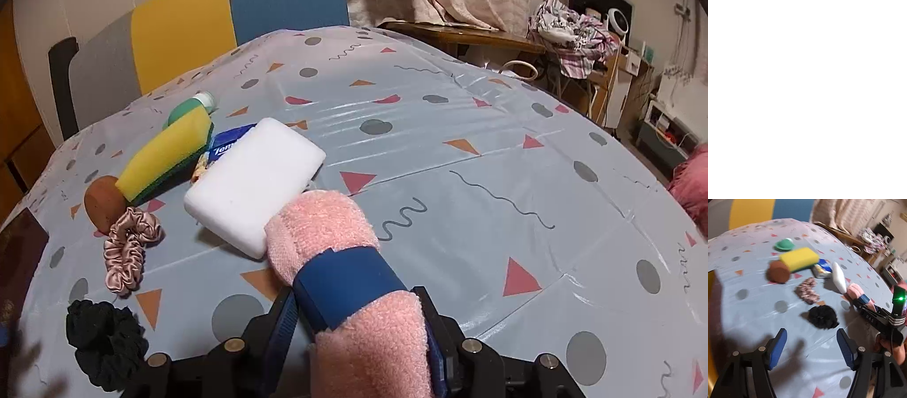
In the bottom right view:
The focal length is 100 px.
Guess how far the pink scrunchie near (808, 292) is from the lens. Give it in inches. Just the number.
8.7
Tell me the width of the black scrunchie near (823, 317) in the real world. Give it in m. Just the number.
0.060
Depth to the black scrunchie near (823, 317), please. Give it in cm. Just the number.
18.7
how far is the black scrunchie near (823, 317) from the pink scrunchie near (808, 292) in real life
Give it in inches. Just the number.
2.8
